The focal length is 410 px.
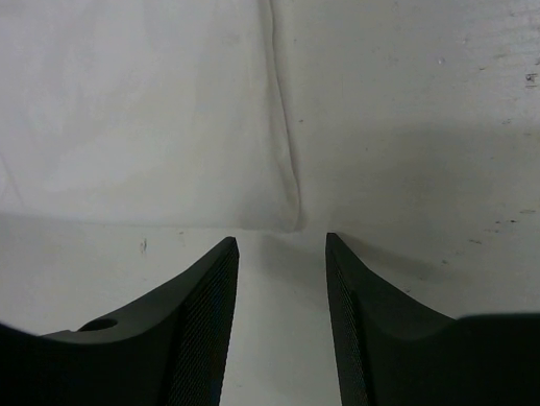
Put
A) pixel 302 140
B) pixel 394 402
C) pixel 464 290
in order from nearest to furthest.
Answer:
pixel 394 402 < pixel 464 290 < pixel 302 140

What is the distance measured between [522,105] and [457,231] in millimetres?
41

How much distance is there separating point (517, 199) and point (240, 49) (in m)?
0.110

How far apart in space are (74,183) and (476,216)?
8.40 inches

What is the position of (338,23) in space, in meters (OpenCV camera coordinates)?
(0.023, -0.060, 0.133)

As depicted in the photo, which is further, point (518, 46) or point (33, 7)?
point (33, 7)

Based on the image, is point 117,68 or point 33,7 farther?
point 33,7

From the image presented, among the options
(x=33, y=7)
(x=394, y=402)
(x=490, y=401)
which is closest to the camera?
(x=490, y=401)

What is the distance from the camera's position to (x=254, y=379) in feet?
0.624

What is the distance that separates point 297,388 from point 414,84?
13.2 centimetres

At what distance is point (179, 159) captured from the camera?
0.188m

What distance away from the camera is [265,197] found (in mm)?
165

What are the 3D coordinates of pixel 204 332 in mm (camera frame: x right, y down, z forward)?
(-15, 30, 96)

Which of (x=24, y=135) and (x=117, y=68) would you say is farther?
(x=24, y=135)

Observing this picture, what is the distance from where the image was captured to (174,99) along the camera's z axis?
0.183 m

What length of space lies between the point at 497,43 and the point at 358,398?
0.322 feet

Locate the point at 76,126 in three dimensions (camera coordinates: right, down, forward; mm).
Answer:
(-106, -42, 230)

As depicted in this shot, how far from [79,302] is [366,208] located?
0.208 meters

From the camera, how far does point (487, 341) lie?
0.032 m

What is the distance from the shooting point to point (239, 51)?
158 mm

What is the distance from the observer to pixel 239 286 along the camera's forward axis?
18.3cm

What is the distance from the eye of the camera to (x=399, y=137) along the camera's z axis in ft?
0.423

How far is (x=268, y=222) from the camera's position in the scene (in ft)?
0.547
